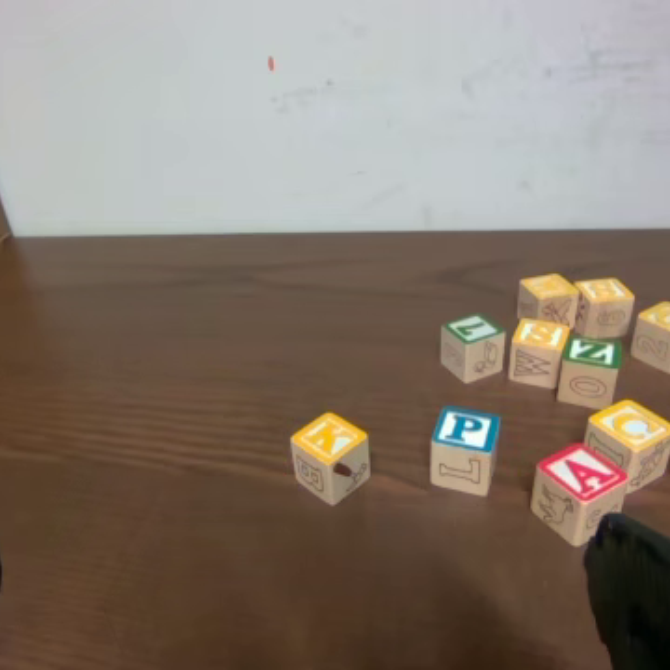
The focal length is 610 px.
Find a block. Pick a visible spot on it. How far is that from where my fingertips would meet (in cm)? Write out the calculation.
Where the fingertips would meet: at (281, 549), depth: about 9.5 cm
Block: at (577, 492), depth: about 26.6 cm
Forward = object depth - fingertip depth = 26.6 - 9.5 = 17.1 cm
Right of the fingertips: about 12.9 cm
Down from the fingertips: about 3.6 cm
Total distance = sqrt(forward^2 + right^2 + down^2) = sqrt(17.1^2 + 12.9^2 + 3.6^2) = 21.7 cm
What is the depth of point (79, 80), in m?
0.612
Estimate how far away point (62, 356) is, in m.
0.476
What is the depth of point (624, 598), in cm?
8.3
